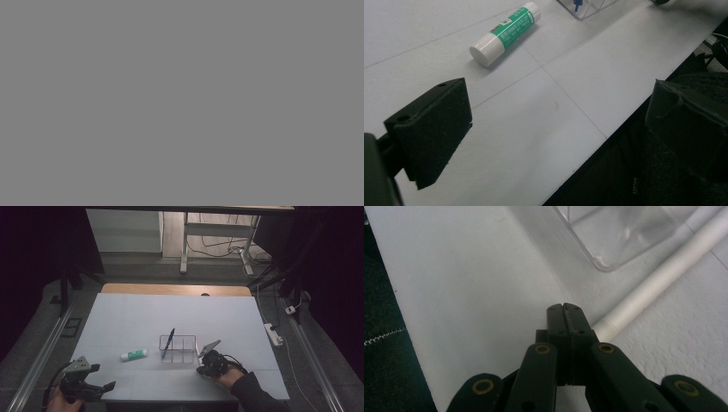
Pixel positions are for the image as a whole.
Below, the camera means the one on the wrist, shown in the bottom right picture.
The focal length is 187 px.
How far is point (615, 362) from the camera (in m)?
0.063
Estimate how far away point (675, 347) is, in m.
0.108
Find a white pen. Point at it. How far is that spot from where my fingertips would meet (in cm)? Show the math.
Where the fingertips would meet: at (560, 319), depth ≈ 11.2 cm
White pen: at (659, 277), depth ≈ 11.7 cm
Ahead = object depth − fingertip depth = 11.7 − 11.2 = 0.5 cm
Right of the fingertips ≈ 6.3 cm
Down from the fingertips ≈ -2.6 cm
Distance = √(ahead² + right² + down²) = √(0.5² + 6.3² + (-2.6)²) = 6.8 cm
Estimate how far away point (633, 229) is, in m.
0.125
